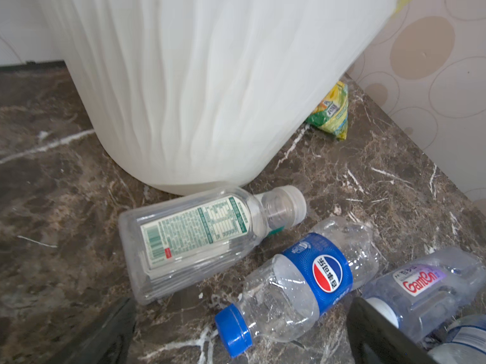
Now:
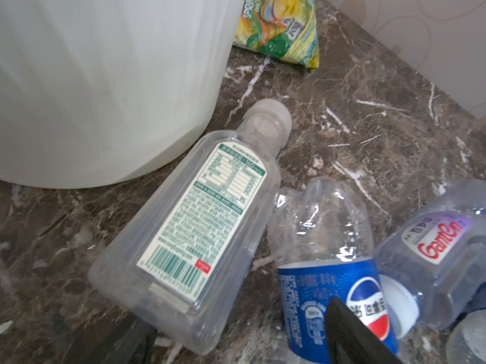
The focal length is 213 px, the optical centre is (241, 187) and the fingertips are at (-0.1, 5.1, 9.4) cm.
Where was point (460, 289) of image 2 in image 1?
[428, 316]
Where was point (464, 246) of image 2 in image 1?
[436, 290]
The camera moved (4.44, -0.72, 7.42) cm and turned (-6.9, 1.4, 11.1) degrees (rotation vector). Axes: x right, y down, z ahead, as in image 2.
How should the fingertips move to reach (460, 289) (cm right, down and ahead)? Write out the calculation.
Match in image 1: (428, 316)
Lens distortion: small, but non-square pixels can throw off triangulation
Depth by eye ≈ 13.0 cm
Right of the camera ≈ 13.4 cm
Down from the camera ≈ 5.8 cm
From the fingertips = (right, down, depth) - fingertips = (13.4, 5.8, 13.0) - (-0.1, 5.1, 9.4) = (13.5, 0.7, 3.6) cm
Between the fingers? no
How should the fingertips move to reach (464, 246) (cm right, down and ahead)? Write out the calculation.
Match in image 1: (436, 290)
Lens distortion: small
Corrected for the turn = (436, 290) rotated by (6.9, -1.4, -11.1) degrees = (432, 222)
Parallax in x = 432 - 464 = -32 px
Pixels from centre = 432 - 241 = 191 px
Depth = (focal length * move right - pixels from centre * move ahead) / parallax = (213 * 4.44 - 191 * 7.42) / (-32) = (945.72 - 1417.22) / (-32) = -471.5 / (-32) = 14.7 cm
Right of the camera ≈ 15.5 cm
Down from the camera ≈ 3.8 cm
From the fingertips = (right, down, depth) - fingertips = (15.5, 3.8, 14.7) - (-0.1, 5.1, 9.4) = (15.6, -1.3, 5.3) cm
Between the fingers? no
